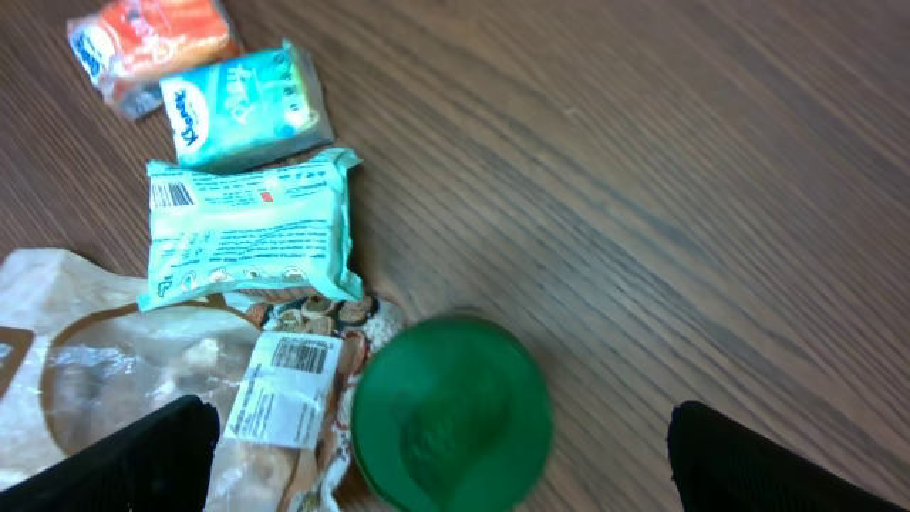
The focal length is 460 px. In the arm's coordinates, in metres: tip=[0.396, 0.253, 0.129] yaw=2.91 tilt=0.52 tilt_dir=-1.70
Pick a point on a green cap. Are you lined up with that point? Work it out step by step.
Green cap: pixel (452, 413)
Spot straight below the gripper: (460, 378)
Error right in the image: about -0.003 m
Error up in the image: about -0.011 m
Image right, in the arm's axes = (cos(yaw), sin(yaw)) = (cos(2.91), sin(2.91)) = (-0.973, 0.230)
Image up, in the arm's axes = (-sin(yaw), cos(yaw)) = (-0.230, -0.973)
Move = error right * image right + error up * image up = -0.003 * (-0.973, 0.230) + (-0.011) * (-0.230, -0.973) = (0.005, 0.010) m
New position = tip + move = (0.396, 0.253) + (0.005, 0.010) = (0.401, 0.263) m
Length of the move = sqrt(0.005^2 + 0.010^2) = 0.011 m
Lined up (within 0.02 m)? 0.011 < 0.02, so yes
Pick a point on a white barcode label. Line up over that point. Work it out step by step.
White barcode label: pixel (282, 393)
Spot straight below the gripper: (460, 378)
Error right in the image: about -0.080 m
Error up in the image: about -0.017 m
Image right, in the arm's axes = (cos(yaw), sin(yaw)) = (cos(2.91), sin(2.91)) = (-0.973, 0.230)
Image up, in the arm's axes = (-sin(yaw), cos(yaw)) = (-0.230, -0.973)
Move = error right * image right + error up * image up = -0.080 * (-0.973, 0.230) + (-0.017) * (-0.230, -0.973) = (0.082, -0.002) m
New position = tip + move = (0.396, 0.253) + (0.082, -0.002) = (0.478, 0.251) m
Length of the move = sqrt(0.082^2 + (-0.002)^2) = 0.082 m
Already lined up (within 0.02 m)? 0.082 >= 0.02, so no
